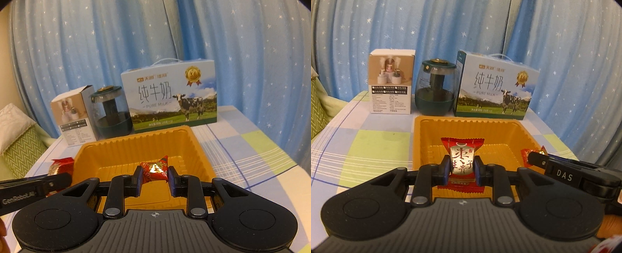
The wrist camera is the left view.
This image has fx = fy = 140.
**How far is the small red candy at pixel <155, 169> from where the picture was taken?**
5.5 inches

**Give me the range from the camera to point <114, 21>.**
20.4 inches

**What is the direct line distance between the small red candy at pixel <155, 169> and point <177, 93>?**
12.4 inches

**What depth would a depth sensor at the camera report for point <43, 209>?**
1.8 inches

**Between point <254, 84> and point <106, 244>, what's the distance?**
27.7 inches

